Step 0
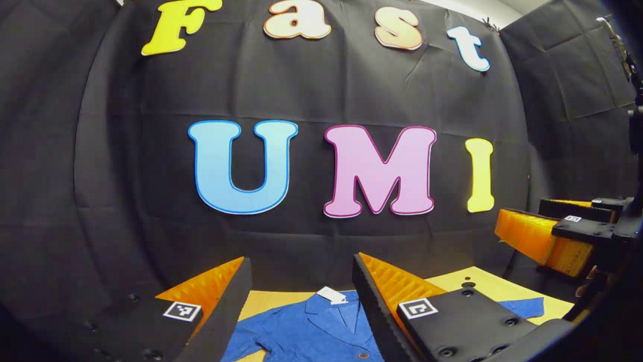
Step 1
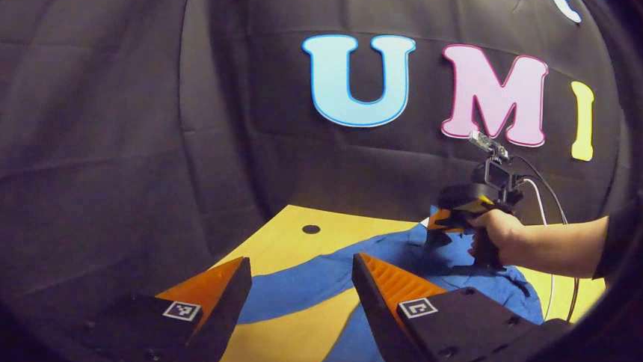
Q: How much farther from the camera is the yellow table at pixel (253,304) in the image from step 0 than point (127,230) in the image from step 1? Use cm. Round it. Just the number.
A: 12
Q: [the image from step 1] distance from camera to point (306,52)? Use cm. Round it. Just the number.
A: 64
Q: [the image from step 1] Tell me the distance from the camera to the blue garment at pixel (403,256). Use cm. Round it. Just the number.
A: 59
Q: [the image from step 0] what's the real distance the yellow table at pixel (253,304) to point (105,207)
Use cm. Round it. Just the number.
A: 63
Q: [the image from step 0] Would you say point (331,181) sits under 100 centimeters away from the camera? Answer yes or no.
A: yes
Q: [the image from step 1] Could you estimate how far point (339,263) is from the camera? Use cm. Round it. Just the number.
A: 57
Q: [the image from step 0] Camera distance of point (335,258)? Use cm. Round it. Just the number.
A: 78
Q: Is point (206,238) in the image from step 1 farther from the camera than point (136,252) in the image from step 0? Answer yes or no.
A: yes
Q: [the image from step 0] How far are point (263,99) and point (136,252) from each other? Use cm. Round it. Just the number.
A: 79
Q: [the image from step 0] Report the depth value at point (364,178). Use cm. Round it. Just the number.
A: 76
